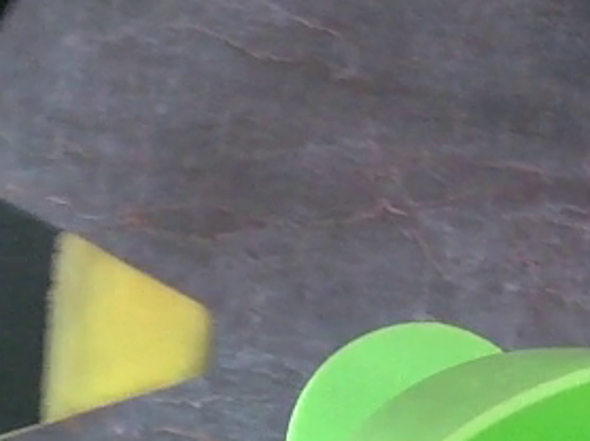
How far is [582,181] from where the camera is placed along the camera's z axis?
349mm

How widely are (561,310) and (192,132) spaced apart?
0.628 feet

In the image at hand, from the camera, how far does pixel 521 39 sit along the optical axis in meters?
0.37

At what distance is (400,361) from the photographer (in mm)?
226

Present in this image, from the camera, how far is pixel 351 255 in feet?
1.21

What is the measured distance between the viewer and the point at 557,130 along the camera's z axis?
358 millimetres

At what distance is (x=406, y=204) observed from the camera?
36.8 centimetres

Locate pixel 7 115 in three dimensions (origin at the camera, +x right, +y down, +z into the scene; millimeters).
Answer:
(-152, -55, 444)

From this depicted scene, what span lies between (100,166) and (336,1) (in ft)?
0.46

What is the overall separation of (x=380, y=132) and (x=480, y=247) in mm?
70

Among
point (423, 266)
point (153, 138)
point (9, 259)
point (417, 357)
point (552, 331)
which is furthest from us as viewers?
point (153, 138)

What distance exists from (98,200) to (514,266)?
203 mm

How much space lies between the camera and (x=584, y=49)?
0.36 meters

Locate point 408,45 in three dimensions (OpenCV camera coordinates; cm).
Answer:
(5.2, -7.9, 38.9)

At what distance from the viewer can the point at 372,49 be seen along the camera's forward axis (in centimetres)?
39.3

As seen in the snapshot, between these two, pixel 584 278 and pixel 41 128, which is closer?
pixel 584 278

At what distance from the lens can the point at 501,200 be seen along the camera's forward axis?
35.6 centimetres

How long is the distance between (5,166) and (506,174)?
0.25 meters

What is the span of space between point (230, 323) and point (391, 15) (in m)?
0.16

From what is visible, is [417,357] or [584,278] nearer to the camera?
[417,357]

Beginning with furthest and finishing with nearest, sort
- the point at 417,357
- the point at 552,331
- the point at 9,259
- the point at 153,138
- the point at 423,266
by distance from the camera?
the point at 153,138 > the point at 423,266 > the point at 552,331 > the point at 417,357 > the point at 9,259

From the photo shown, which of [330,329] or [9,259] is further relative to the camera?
[330,329]

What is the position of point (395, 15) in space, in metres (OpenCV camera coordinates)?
(0.046, -0.093, 0.394)
